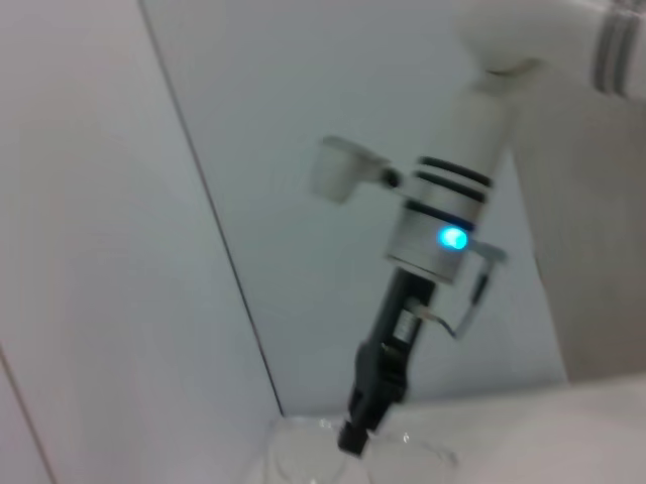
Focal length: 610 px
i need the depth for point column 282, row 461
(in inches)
30.1 in.

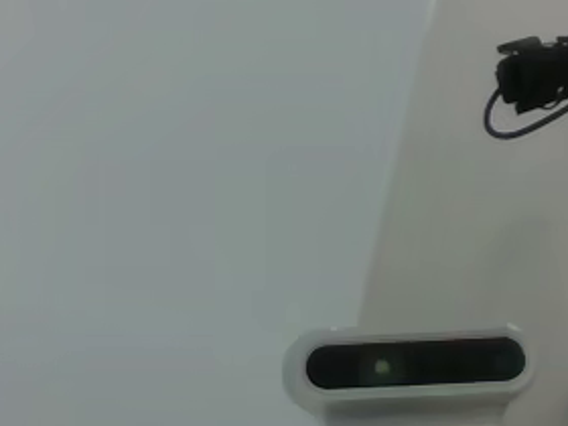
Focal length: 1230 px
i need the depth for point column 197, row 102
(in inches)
35.1 in.

